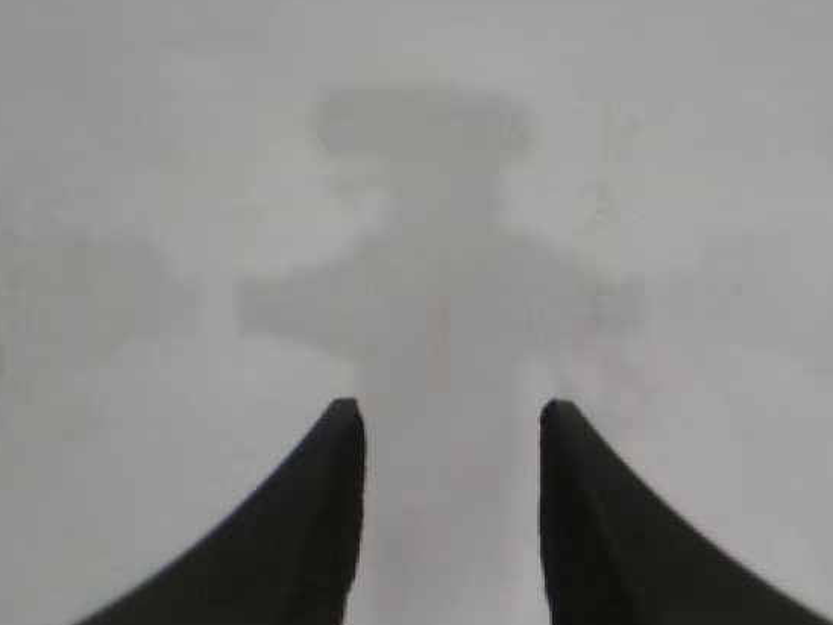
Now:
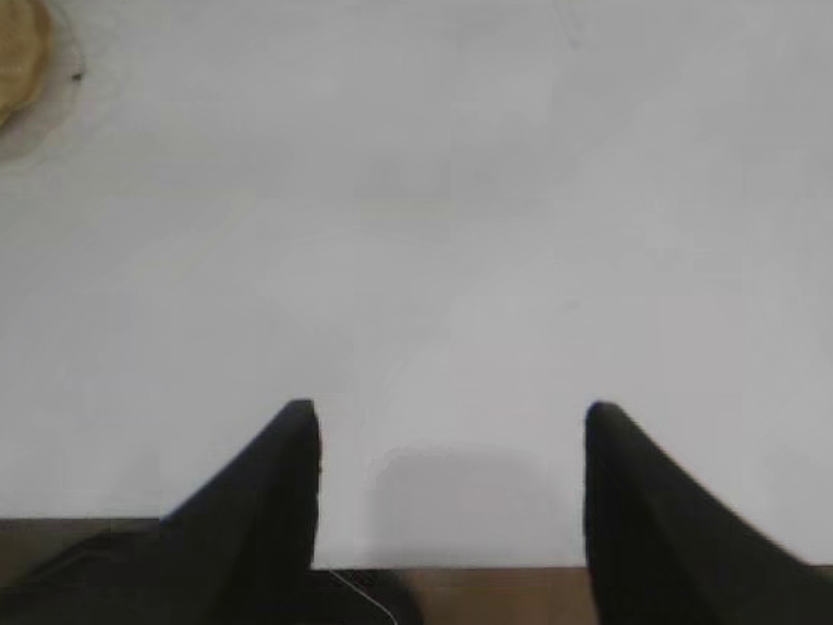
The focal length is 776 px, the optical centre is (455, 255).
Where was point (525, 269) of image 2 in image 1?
[505, 607]
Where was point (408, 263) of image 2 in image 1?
[374, 604]
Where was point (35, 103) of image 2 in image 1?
out of view
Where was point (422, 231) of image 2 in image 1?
[389, 566]
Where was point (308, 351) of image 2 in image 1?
out of view
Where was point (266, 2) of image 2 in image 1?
[184, 271]
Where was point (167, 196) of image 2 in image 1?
[90, 533]
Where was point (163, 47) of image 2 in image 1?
[59, 339]
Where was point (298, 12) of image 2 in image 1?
[227, 286]
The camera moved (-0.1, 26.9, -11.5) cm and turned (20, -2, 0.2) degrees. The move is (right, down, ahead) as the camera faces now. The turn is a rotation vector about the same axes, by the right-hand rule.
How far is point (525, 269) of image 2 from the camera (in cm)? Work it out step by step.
Same point in image 1: (505, 607)
Lens distortion: small
Without the rotation = (505, 607) rotated by (-20, 2, -0.2) degrees = (552, 1017)
Parallax in y = 1017 - 269 = 748 px
Pixels from centre = 1017 - 255 = 762 px
Depth = (focal length × move down - pixels from centre × move ahead) / parallax = (776 × 26.9 - 762 × (-11.5)) / 748 = (20874.4 - (-8763)) / 748 = 29637.4 / 748 = 39.6 cm
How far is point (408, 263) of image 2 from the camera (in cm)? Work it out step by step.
Same point in image 1: (374, 604)
Lens distortion: small
Without the rotation = (374, 604) rotated by (-20, 2, -0.2) degrees = (385, 1008)
Parallax in y = 1008 - 263 = 745 px
Pixels from centre = 1008 - 255 = 753 px
Depth = (focal length × move down - pixels from centre × move ahead) / parallax = (776 × 26.9 - 753 × (-11.5)) / 745 = (20874.4 - (-8659.5)) / 745 = 29533.9 / 745 = 39.6 cm
